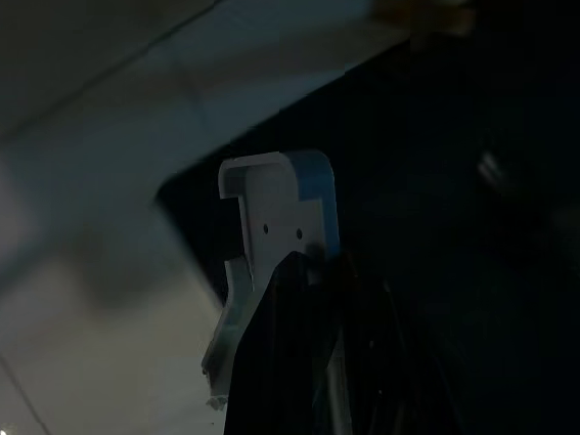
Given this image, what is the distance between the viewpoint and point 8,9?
2.630 ft

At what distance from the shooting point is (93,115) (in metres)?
0.746

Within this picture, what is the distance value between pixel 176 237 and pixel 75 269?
8.70 inches

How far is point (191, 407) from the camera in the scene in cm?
72.2

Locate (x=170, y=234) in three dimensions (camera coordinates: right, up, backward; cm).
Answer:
(-20.0, -2.9, -69.5)

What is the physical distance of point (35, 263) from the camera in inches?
30.38

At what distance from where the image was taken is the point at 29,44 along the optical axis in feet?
2.606

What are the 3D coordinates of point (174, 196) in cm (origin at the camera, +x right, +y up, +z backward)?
(-19.2, 3.6, -68.9)

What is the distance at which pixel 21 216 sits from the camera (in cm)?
78.3

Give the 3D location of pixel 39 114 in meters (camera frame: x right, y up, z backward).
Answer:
(-0.482, 0.199, -0.786)

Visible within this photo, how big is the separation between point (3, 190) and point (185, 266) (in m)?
0.416

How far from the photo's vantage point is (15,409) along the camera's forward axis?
0.776 m

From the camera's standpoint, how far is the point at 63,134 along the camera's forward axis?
769 millimetres

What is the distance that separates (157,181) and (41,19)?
1.385 feet

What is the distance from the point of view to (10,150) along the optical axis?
794 millimetres

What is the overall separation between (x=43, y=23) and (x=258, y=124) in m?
0.500

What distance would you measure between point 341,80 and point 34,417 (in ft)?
2.673
